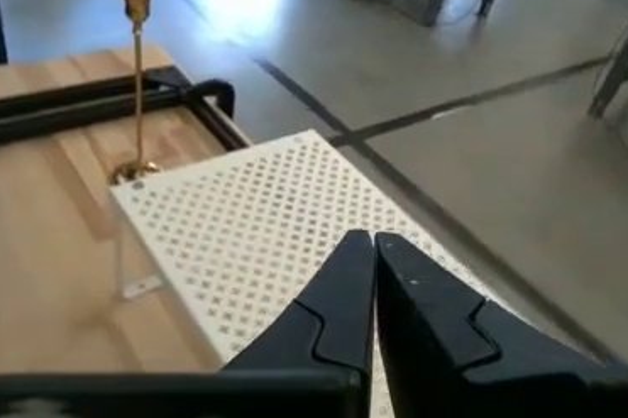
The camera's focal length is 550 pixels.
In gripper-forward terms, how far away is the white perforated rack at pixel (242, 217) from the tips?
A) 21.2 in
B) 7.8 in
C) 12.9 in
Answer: C) 12.9 in
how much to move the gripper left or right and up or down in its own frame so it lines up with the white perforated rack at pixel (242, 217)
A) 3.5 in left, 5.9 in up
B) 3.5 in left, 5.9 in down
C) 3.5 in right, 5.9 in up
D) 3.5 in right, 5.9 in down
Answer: B) 3.5 in left, 5.9 in down
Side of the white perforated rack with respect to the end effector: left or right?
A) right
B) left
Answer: B) left
